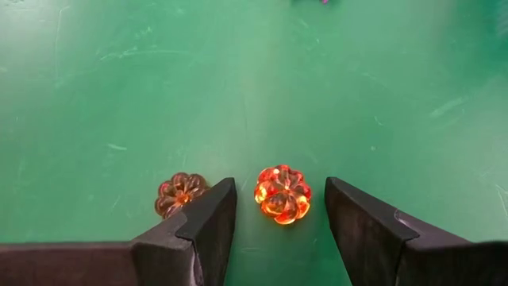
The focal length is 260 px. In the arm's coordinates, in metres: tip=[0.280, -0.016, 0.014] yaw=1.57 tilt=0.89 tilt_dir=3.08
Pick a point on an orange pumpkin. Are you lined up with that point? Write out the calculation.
Orange pumpkin: at (282, 195)
Going straight down, the gripper lands at: (280, 190)
Error right in the image ≈ 0.000 m
Error up in the image ≈ -0.006 m
Image right, in the arm's axes = (cos(yaw), sin(yaw)) = (cos(1.57), sin(1.57)) = (0.001, 1.000)
Image up, in the arm's axes = (-sin(yaw), cos(yaw)) = (-1.000, 0.001)
Move = error right × image right + error up × image up = 0.000 × (0.001, 1.000) + (-0.006) × (-1.000, 0.001) = (0.006, 0.000) m
Goal = tip + move = (0.280, -0.016) + (0.006, 0.000) = (0.286, -0.016) m
Distance to move = √(0.006² + 0.000²) = 0.006 m
Lined up (within 0.02 m)? 0.006 < 0.02, so yes
